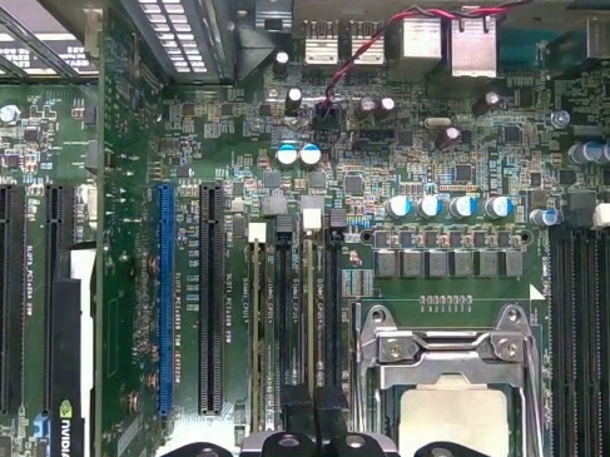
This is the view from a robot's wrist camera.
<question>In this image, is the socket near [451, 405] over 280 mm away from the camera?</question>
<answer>Nope</answer>
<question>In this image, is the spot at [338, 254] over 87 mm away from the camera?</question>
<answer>Yep</answer>
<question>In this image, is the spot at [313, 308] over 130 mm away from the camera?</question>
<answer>Yep</answer>
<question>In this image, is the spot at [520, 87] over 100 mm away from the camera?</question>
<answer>Yep</answer>
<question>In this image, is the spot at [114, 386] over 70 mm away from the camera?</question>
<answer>Yep</answer>
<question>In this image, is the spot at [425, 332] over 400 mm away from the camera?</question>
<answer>Nope</answer>
